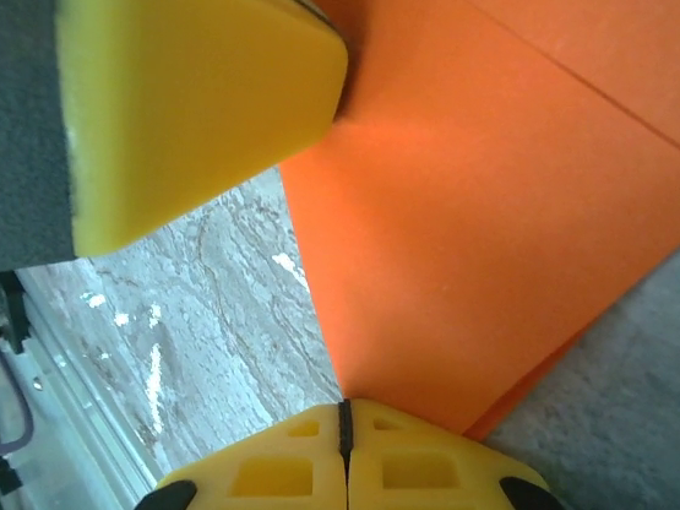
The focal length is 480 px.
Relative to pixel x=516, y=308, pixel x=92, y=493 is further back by 10 in.
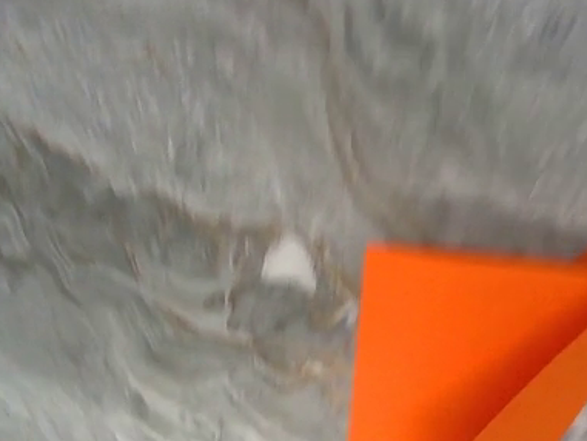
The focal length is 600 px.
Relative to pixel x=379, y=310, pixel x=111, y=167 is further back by 3 in.
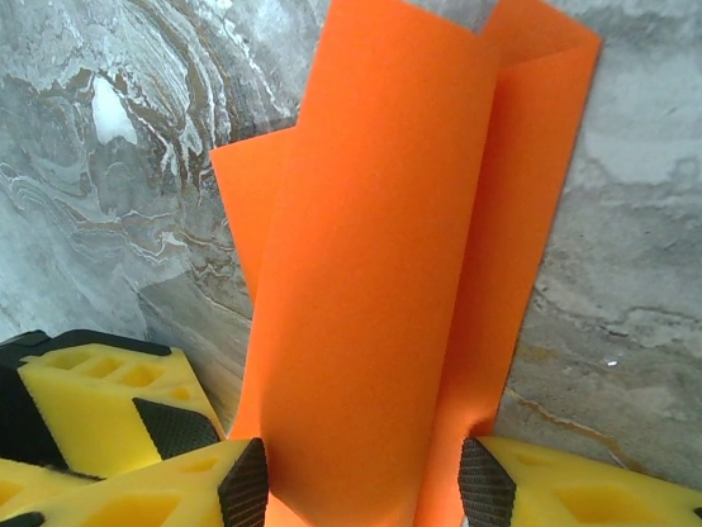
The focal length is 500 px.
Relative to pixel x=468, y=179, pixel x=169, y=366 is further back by 3 in.
